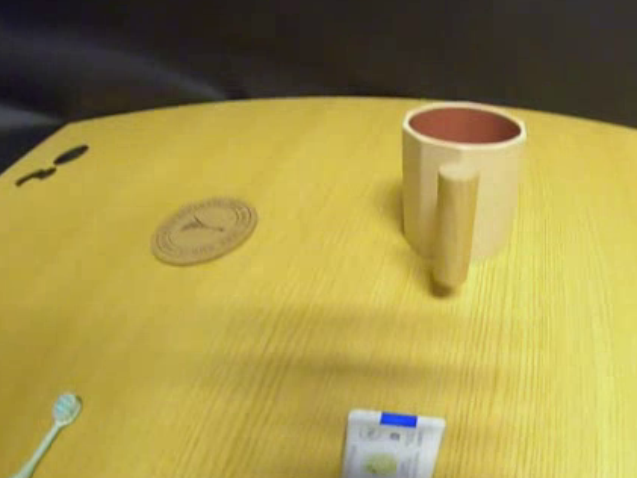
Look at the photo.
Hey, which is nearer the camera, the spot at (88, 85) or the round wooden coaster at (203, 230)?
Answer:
The round wooden coaster at (203, 230)
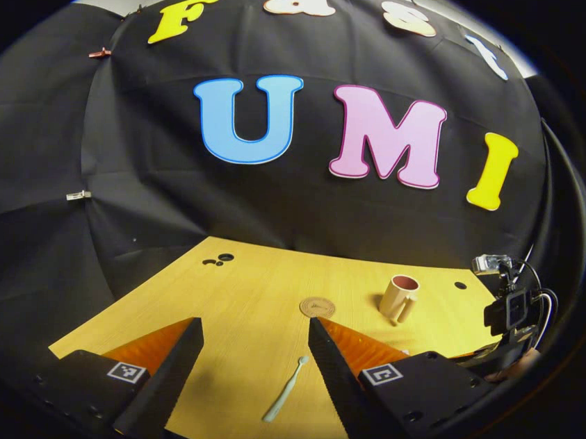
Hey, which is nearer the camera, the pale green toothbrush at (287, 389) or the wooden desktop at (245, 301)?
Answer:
The pale green toothbrush
